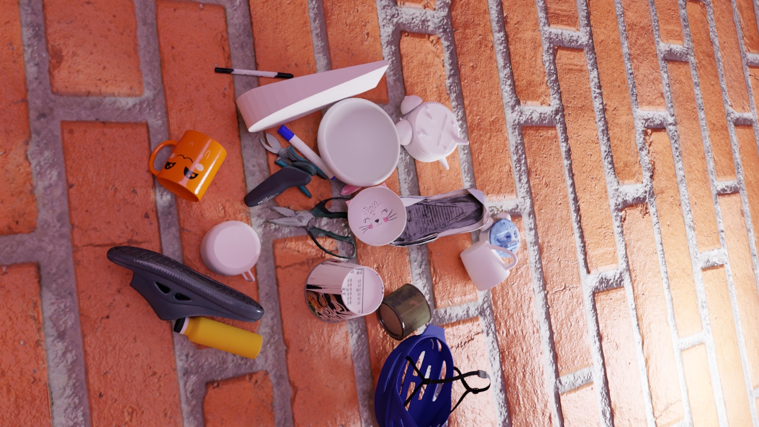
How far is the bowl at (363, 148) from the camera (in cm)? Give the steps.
Opposite edges: (357, 97), (357, 186)
True size parallel to the image plane ≈ 17.8 cm
Apparent size = 186 - 97 = 89 px
Focal length ≈ 540 px
Distance = focal length · true size / apparent size = 540 · 17.8 / 89 = 108.0 cm
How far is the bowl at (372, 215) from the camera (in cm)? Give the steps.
Opposite edges: (377, 185), (377, 246)
True size parallel to the image plane ≈ 11.9 cm
Apparent size = 246 - 185 = 61 px
Distance = focal length · true size / apparent size = 540 · 11.9 / 61 = 105.3 cm
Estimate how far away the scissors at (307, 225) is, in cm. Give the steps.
Opposite edges: (273, 207), (355, 256)
True size parallel to the image plane ≈ 18.3 cm
Apparent size = √((355 - 273)² + (256 - 207)²) = 96 px
Distance = focal length · true size / apparent size = 540 · 18.3 / 96 = 102.9 cm
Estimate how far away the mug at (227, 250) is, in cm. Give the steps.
Opposite edges: (230, 220), (230, 275)
True size parallel to the image plane ≈ 9.5 cm
Apparent size = 275 - 220 = 55 px
Distance = focal length · true size / apparent size = 540 · 9.5 / 55 = 93.3 cm
